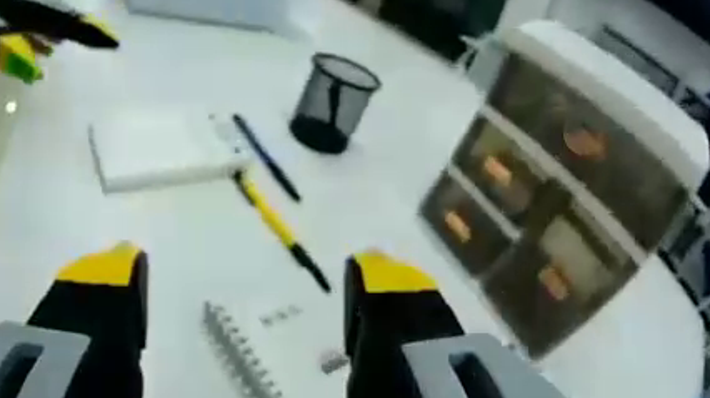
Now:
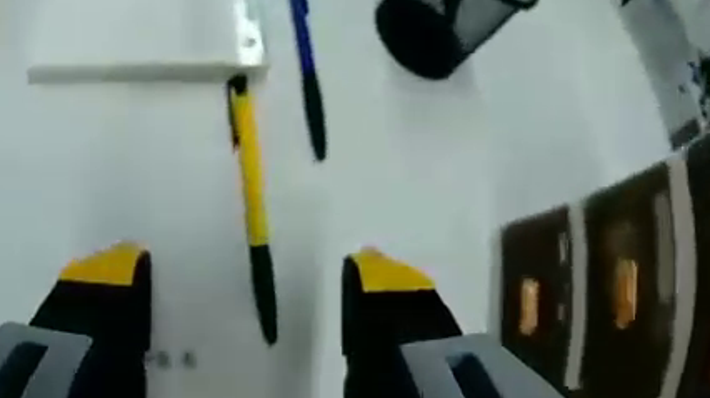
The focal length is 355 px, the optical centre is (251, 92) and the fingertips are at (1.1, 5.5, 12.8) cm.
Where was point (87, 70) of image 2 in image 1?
[147, 177]
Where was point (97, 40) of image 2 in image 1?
[147, 160]
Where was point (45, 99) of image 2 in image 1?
[119, 203]
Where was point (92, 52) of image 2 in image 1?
[146, 164]
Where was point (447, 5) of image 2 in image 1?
[332, 106]
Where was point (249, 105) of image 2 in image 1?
[251, 185]
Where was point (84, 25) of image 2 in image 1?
[134, 152]
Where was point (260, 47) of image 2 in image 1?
[245, 152]
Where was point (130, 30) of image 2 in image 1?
[166, 152]
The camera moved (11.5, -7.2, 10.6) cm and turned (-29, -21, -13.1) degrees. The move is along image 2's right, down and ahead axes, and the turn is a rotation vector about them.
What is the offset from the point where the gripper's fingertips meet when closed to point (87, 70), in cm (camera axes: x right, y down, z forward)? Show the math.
In image 1: (147, 177)
Lens distortion: small
With the camera's turn undone = (147, 177) rotated by (29, 21, 13.1) degrees = (286, -17)
Disparity in x = 286 - 87 = 199 px
Pixels from centre = 286 - 251 = 35 px
Depth = (focal length * move right - pixels from centre * move ahead) / disparity = (355 * 11.5 - 35 * 10.6) / 199 = (4082.5 - 371) / 199 = 3711.5 / 199 = 18.7 cm
Right of the camera ~ -9.3 cm
Down from the camera ~ -1.2 cm
From the fingertips = (right, down, depth) - fingertips = (-9.3, -1.2, 18.7) - (1.1, 5.5, 12.8) = (-10.4, -6.7, 5.9) cm
Would closing now pinch that exact spot? no
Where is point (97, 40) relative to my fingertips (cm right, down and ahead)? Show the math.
In image 1: (147, 160)
Lens distortion: small
With the camera's turn undone = (147, 160) rotated by (29, 21, 13.1) degrees = (289, -35)
Disparity in x = 289 - 97 = 192 px
Pixels from centre = 289 - 251 = 38 px
Depth = (focal length * move right - pixels from centre * move ahead) / disparity = (355 * 11.5 - 38 * 10.6) / 192 = (4082.5 - 402.8) / 192 = 3679.7 / 192 = 19.2 cm
Right of the camera ~ -9.0 cm
Down from the camera ~ -3.0 cm
From the fingertips = (right, down, depth) - fingertips = (-9.0, -3.0, 19.2) - (1.1, 5.5, 12.8) = (-10.1, -8.5, 6.4) cm
Would closing now pinch that exact spot? no
